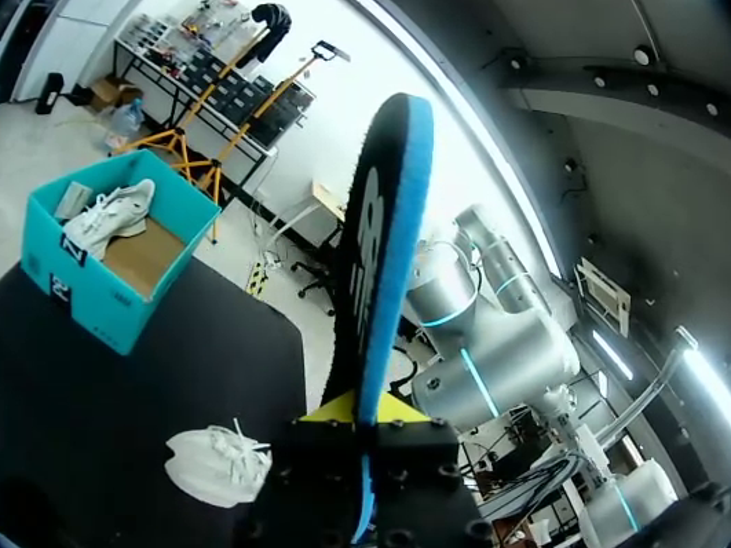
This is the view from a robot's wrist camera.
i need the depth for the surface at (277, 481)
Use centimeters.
6.3 cm
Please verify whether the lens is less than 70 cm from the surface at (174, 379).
yes
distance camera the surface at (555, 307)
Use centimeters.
498.8 cm
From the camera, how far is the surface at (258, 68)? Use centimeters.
216.6 cm
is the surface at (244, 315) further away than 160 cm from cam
no
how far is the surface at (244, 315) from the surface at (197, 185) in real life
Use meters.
2.259 m
